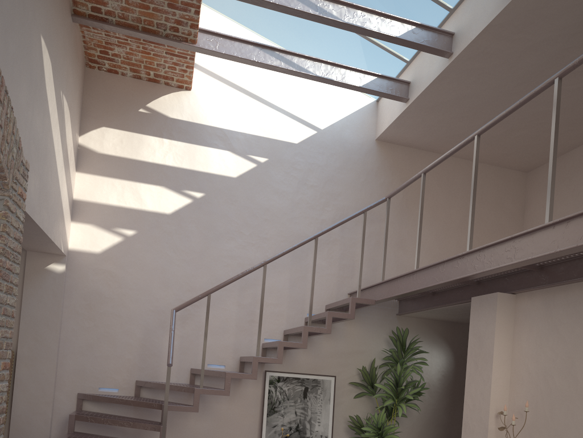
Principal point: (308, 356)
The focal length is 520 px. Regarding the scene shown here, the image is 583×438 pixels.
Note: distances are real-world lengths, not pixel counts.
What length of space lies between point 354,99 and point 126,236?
337 cm

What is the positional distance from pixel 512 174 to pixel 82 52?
5611mm

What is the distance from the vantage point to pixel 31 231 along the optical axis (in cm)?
457

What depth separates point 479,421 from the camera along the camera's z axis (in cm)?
459

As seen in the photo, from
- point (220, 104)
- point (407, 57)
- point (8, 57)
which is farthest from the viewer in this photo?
point (220, 104)

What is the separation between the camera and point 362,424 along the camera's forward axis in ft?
19.6

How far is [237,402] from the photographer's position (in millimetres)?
6179

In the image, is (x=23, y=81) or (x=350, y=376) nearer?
(x=23, y=81)

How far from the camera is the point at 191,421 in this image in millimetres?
6030

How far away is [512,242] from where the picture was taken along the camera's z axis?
354cm

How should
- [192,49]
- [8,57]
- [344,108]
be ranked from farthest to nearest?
[344,108] > [192,49] > [8,57]

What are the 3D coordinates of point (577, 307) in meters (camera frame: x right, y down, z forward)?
(2.01, -0.37, 3.86)

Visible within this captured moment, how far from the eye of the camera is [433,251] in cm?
692

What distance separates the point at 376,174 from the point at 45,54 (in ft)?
12.9

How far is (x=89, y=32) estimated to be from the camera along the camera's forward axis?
5275 millimetres

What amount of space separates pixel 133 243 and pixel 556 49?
4.63 metres

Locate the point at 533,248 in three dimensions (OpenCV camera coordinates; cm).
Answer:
(145, -70, 333)

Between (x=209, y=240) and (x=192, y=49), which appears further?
(x=209, y=240)

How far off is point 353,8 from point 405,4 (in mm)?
761

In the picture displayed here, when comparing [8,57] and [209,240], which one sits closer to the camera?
[8,57]

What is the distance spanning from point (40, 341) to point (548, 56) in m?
5.75

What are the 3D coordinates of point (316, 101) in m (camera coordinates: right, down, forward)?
(0.10, -3.20, 6.48)

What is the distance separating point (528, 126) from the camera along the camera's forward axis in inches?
237
